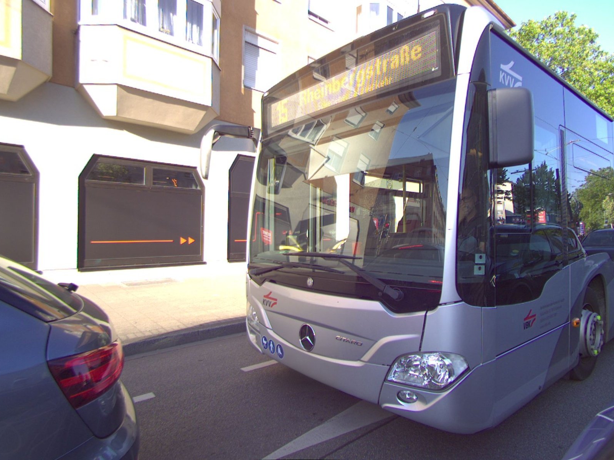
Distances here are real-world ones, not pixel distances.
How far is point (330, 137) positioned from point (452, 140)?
49.0 inches

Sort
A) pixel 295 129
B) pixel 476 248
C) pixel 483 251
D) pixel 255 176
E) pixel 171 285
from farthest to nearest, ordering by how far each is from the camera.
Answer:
pixel 171 285 → pixel 255 176 → pixel 295 129 → pixel 483 251 → pixel 476 248

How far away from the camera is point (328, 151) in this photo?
3.42 m

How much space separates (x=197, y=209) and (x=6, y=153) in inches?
160

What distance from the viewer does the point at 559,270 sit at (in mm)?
3181

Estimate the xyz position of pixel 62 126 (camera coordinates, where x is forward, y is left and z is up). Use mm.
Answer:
(7798, 5047, 2057)

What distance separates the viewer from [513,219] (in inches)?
130

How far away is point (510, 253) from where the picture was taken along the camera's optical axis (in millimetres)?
2861

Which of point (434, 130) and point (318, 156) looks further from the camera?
point (318, 156)

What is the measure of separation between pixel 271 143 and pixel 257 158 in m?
0.24

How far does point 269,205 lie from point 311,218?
0.68 metres

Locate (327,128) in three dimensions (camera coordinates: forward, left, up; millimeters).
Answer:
(3285, -181, 842)

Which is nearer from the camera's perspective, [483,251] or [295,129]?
[483,251]

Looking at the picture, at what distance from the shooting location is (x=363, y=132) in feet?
10.1

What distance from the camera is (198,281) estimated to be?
8768 mm

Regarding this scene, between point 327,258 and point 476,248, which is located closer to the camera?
point 476,248

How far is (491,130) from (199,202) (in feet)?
28.2

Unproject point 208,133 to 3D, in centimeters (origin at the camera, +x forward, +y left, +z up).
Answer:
(383, 100, 94)

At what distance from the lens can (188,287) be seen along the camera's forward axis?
8.08m

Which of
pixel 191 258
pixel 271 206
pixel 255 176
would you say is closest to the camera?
pixel 255 176

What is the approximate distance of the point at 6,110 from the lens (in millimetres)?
7175

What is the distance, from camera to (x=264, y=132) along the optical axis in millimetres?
4036

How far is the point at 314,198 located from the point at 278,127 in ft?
3.87
